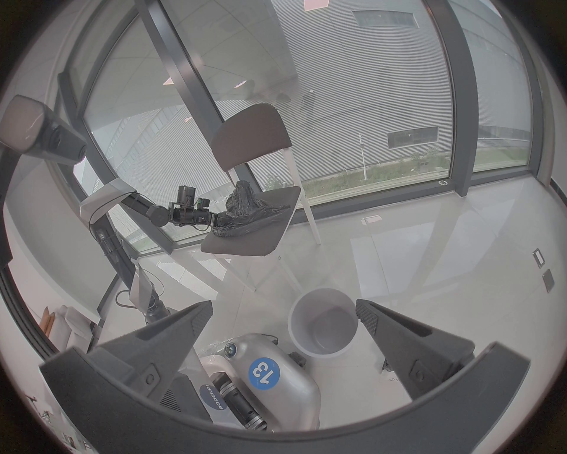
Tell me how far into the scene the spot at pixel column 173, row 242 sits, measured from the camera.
67.3 inches or so.
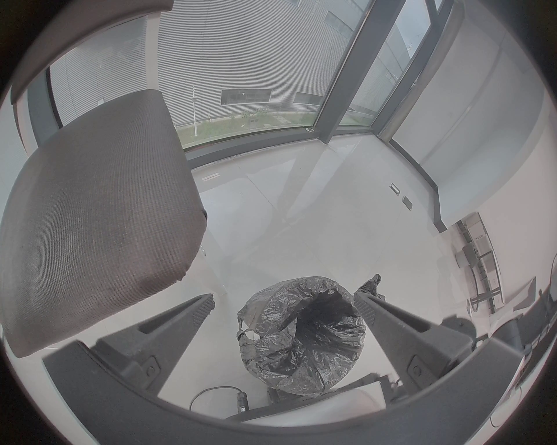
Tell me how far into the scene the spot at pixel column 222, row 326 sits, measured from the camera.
14.5 inches or so.
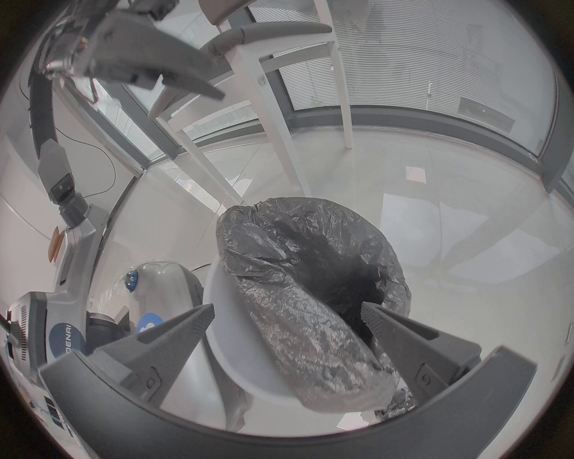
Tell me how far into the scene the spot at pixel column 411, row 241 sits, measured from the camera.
12.5 inches or so.
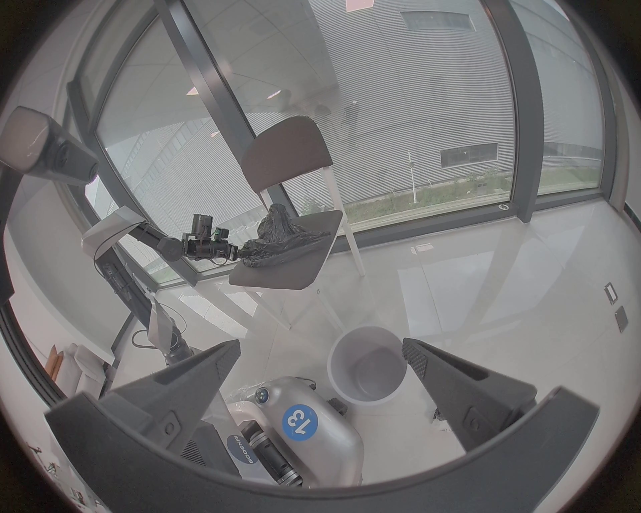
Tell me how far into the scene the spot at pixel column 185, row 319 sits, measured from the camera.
50.7 inches or so.
